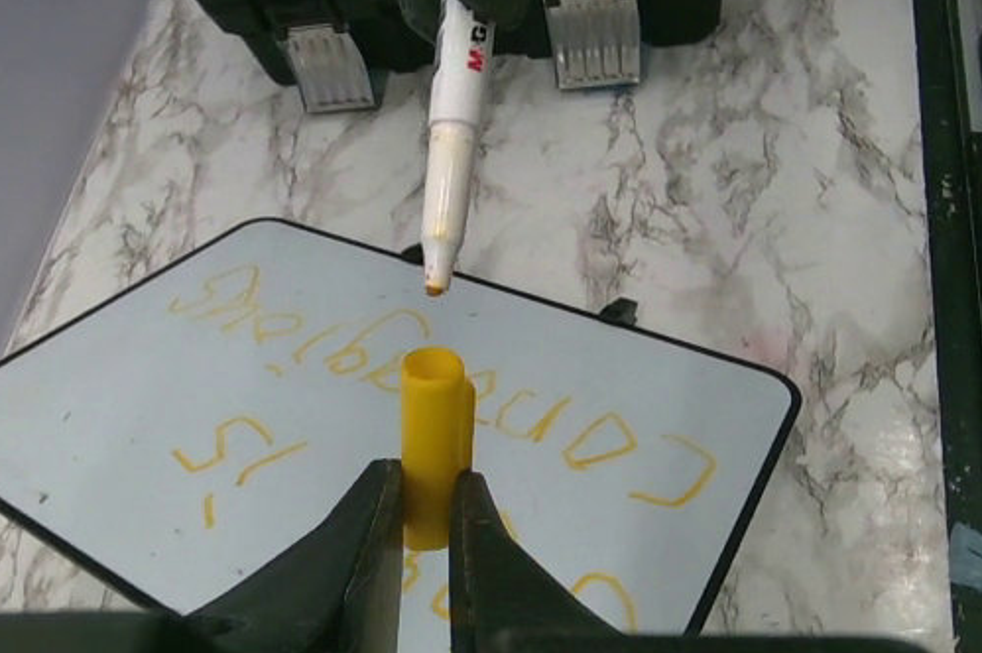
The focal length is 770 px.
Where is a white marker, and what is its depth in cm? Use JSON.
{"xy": [463, 44], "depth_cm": 13.3}
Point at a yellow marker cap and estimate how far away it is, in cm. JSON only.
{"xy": [437, 392], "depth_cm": 13.0}
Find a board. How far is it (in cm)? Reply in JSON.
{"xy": [180, 431], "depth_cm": 41.1}
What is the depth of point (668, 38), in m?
0.590
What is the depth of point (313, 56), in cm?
62.5
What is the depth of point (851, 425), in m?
0.449
